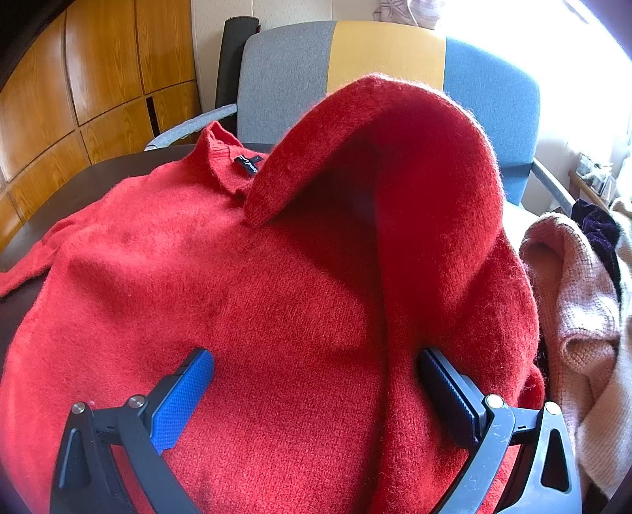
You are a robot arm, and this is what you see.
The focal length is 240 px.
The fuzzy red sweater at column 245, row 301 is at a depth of 119 mm.
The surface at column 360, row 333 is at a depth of 113 mm.
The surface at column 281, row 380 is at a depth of 101 mm.
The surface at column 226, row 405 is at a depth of 93 mm.
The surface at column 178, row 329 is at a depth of 112 mm.
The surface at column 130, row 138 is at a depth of 771 mm.
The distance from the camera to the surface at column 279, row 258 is 134 mm.
